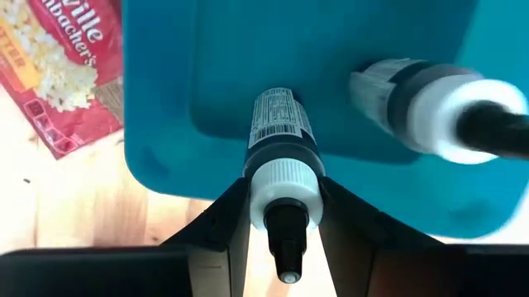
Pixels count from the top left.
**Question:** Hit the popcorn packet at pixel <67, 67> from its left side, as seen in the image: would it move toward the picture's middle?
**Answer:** yes

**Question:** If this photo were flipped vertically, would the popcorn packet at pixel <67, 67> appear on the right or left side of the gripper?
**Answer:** left

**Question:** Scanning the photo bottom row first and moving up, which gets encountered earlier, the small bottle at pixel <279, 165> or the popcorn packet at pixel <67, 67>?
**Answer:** the small bottle

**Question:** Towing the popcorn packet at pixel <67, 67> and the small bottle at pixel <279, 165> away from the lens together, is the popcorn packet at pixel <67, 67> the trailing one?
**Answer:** no

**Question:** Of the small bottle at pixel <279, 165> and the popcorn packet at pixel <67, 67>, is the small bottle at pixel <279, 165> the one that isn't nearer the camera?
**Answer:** no

